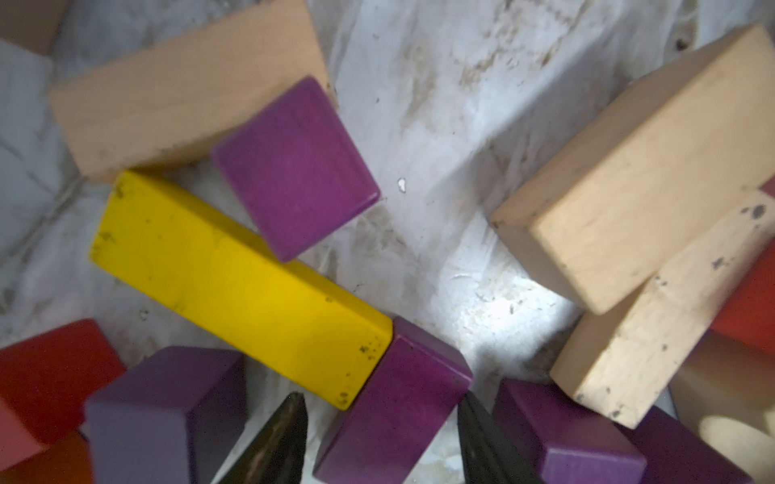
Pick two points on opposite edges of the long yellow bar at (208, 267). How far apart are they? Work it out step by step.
Actual span ≈ 8.4 cm
Opposite edges: (107, 208), (374, 366)
Span in pixels = √((374 - 107)² + (366 - 208)²) = 310 px
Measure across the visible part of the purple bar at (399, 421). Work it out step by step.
Actual span ≈ 2.7 cm
Opposite edges: (357, 396), (431, 440)
Span in pixels = √((431 - 357)² + (440 - 396)²) = 86 px
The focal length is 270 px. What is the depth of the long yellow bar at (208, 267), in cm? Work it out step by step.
Distance from the camera = focal length · actual span / span in pixels = 270 · 8.4 / 310 = 7.3 cm
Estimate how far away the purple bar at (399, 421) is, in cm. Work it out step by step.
Distance from the camera = focal length · actual span / span in pixels = 270 · 2.7 / 86 = 8.5 cm
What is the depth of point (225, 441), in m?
0.09
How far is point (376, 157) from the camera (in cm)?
8.5
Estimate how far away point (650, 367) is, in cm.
8.4
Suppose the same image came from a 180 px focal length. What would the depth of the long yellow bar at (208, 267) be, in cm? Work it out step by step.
Distance from the camera = focal length · actual span / span in pixels = 180 · 8.4 / 310 = 4.9 cm
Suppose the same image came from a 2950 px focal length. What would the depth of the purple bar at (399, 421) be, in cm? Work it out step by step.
Distance from the camera = focal length · actual span / span in pixels = 2950 · 2.7 / 86 = 92.6 cm
